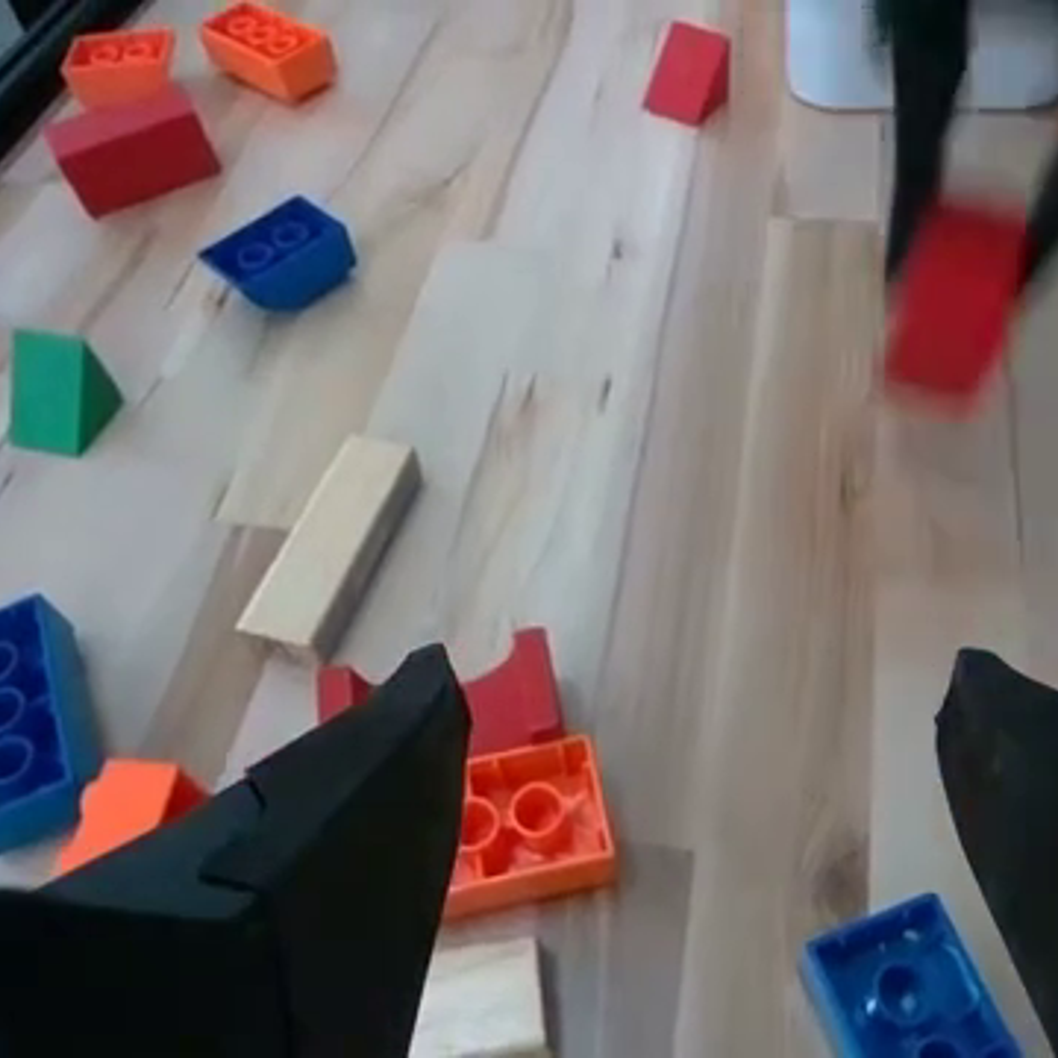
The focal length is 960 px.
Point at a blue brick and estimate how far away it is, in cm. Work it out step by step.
Pixel: (286, 254)
Opposite edges: (239, 287), (343, 226)
Size in pixels = sqrt((343 - 239)**2 + (287 - 226)**2) = 121 px
True size ~ 4.5 cm
Distance from the camera = focal length * true size / size in pixels = 960 * 4.5 / 121 = 35.7 cm
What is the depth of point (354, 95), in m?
0.458
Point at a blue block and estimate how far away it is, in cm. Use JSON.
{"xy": [10, 703], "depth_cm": 25.7}
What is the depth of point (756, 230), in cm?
38.3
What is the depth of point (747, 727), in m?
0.260
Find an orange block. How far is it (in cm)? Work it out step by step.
Pixel: (533, 827)
Opposite edges: (502, 754), (534, 898)
Size in pixels = sqrt((534 - 502)**2 + (898 - 754)**2) = 148 px
True size ~ 3.5 cm
Distance from the camera = focal length * true size / size in pixels = 960 * 3.5 / 148 = 22.7 cm
